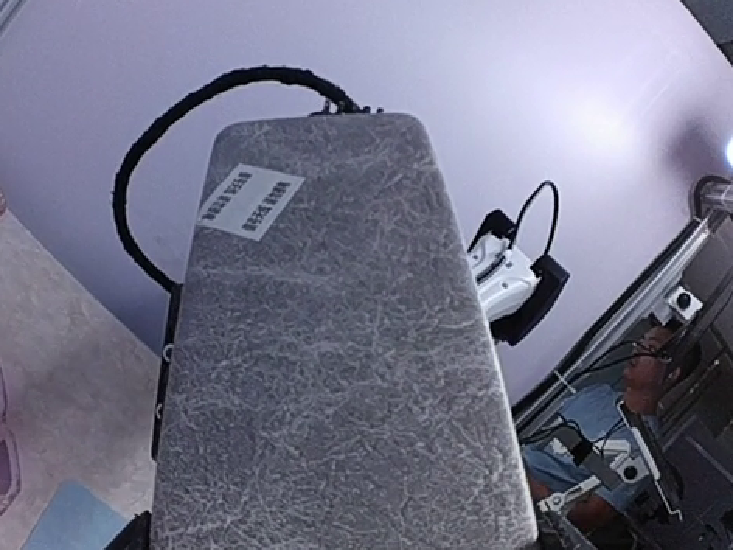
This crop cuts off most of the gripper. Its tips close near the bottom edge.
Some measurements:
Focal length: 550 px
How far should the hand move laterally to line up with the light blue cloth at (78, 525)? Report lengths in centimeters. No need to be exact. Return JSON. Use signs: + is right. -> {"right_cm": -22}
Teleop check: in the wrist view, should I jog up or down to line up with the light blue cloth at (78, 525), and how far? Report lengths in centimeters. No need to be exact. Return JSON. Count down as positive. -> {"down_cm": 28}
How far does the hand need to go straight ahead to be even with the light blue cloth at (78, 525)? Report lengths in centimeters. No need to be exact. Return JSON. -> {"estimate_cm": 20}
